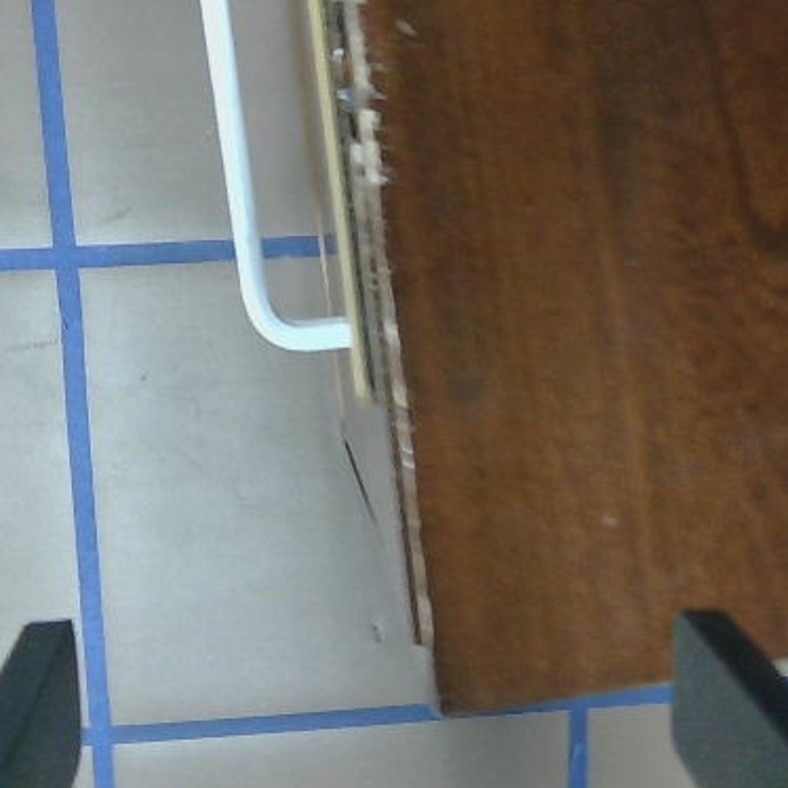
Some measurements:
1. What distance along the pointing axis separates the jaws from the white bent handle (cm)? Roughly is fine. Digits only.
14
